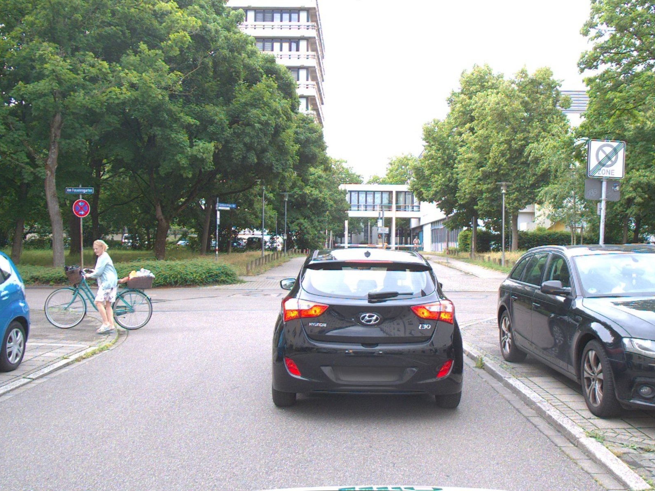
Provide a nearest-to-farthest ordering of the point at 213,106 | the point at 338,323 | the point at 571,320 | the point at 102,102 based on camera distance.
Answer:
the point at 338,323, the point at 571,320, the point at 102,102, the point at 213,106

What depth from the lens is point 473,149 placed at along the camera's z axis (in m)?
48.2

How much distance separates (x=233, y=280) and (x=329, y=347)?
19811mm

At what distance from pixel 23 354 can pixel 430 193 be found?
41.1 m

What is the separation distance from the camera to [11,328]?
8295mm

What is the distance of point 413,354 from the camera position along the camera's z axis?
18.2 feet

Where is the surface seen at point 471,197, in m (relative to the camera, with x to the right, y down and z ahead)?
(9.91, -3.13, 45.10)

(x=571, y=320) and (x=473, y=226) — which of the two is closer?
(x=571, y=320)

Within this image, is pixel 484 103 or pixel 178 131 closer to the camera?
pixel 178 131

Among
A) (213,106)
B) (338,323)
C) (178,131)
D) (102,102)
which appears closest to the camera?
(338,323)

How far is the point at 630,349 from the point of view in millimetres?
5206

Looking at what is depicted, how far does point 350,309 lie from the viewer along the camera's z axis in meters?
5.54

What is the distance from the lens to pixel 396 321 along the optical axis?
561 centimetres

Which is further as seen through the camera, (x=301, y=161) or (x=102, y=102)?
(x=301, y=161)

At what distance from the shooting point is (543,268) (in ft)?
24.4

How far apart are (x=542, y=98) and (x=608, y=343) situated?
128 ft

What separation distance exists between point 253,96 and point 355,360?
80.1 feet

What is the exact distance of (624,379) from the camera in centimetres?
528

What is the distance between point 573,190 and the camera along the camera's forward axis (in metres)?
32.4

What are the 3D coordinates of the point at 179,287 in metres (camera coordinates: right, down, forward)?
(-5.22, 1.40, 23.63)

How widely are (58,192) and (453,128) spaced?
30480 mm

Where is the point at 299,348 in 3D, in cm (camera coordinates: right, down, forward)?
(-23, 83, 559)

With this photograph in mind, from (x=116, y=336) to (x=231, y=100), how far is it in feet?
65.8
